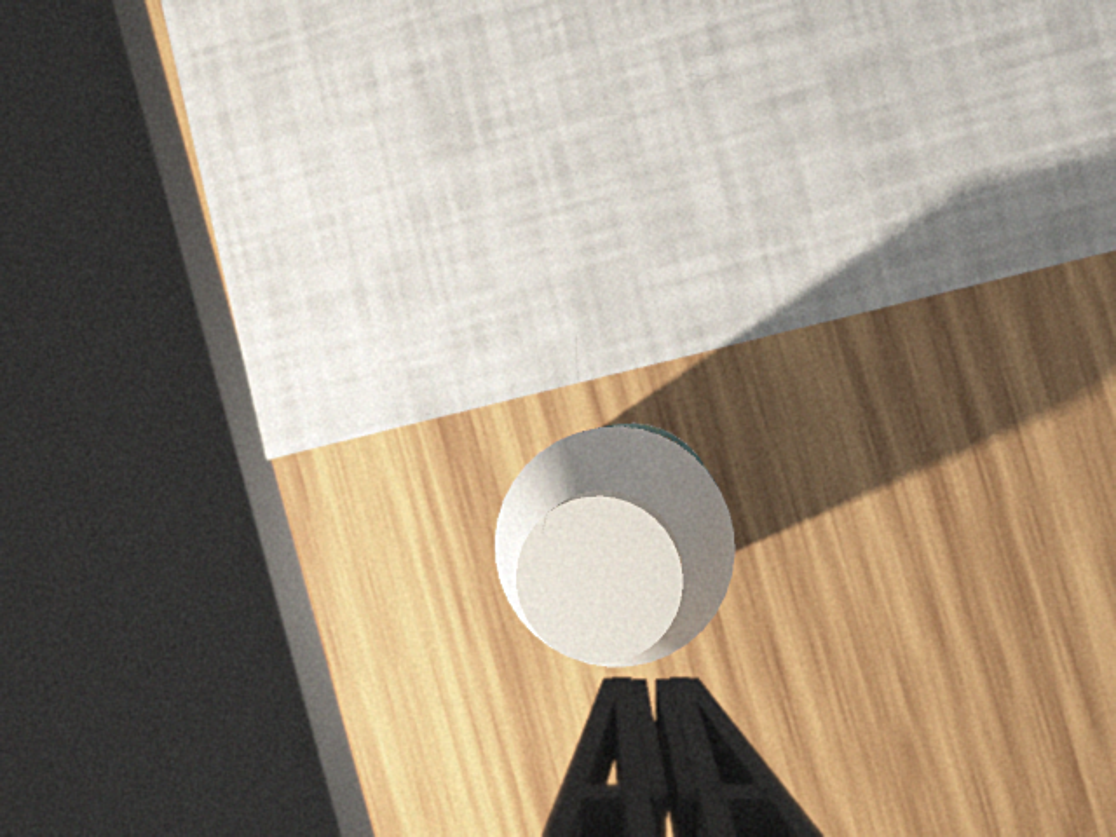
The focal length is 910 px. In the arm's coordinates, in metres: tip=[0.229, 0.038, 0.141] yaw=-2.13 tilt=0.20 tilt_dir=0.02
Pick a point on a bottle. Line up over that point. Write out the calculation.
Bottle: pixel (614, 544)
Spot straight below the gripper: (656, 621)
Error right in the image ≈ -0.008 m
Error up in the image ≈ 0.014 m
Image right, in the arm's axes = (cos(yaw), sin(yaw)) = (cos(-2.13), sin(-2.13)) = (-0.531, -0.848)
Image up, in the arm's axes = (-sin(yaw), cos(yaw)) = (0.848, -0.531)
Move = error right * image right + error up * image up = -0.008 * (-0.531, -0.848) + 0.014 * (0.848, -0.531) = (0.016, -0.001) m
Goal = tip + move = (0.229, 0.038) + (0.016, -0.001) = (0.245, 0.037) m
Length of the move = sqrt(0.016^2 + (-0.001)^2) = 0.016 m
Lined up already (within 0.02 m)? 0.016 < 0.02, so yes
